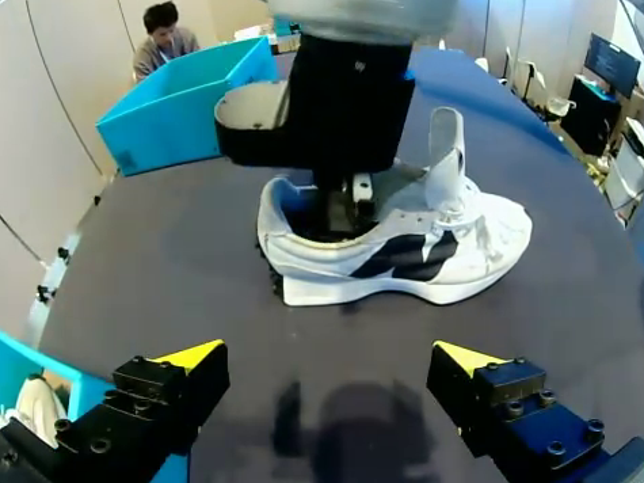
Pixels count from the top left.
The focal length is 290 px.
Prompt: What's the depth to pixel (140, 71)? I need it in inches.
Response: 50.2in

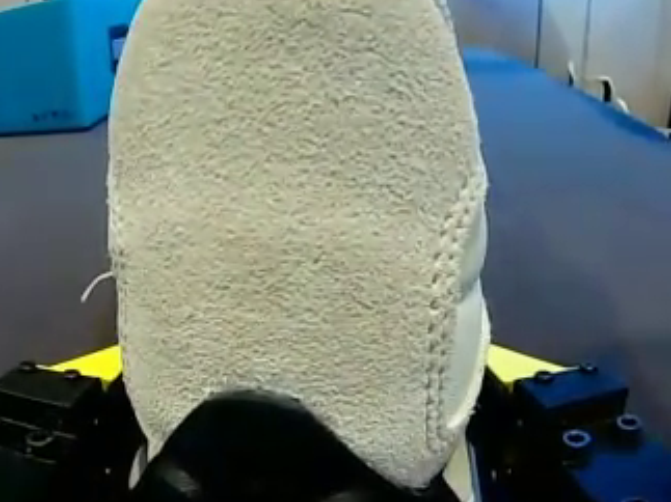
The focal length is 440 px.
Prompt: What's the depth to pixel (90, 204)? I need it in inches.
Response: 9.7in

